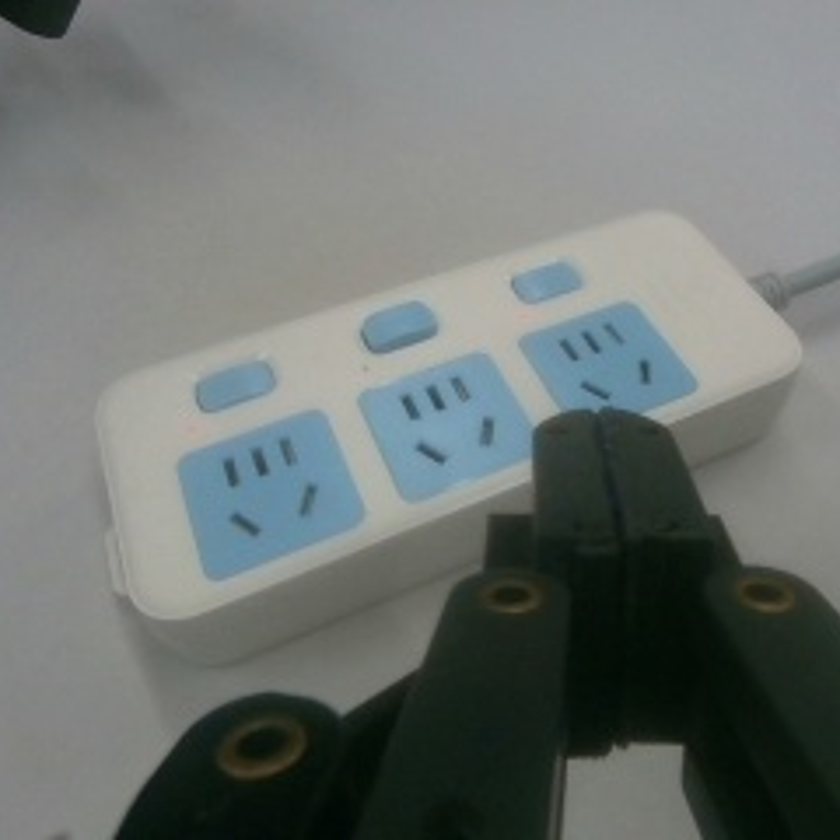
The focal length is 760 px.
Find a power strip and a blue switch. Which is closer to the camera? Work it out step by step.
Power strip: pixel (313, 446), depth ~ 17.2 cm
Blue switch: pixel (400, 323), depth ~ 19.2 cm
Depths: 17.2 < 19.2
Closer: power strip
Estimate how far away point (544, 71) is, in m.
0.324
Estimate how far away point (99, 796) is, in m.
0.155
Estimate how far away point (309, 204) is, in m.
0.269
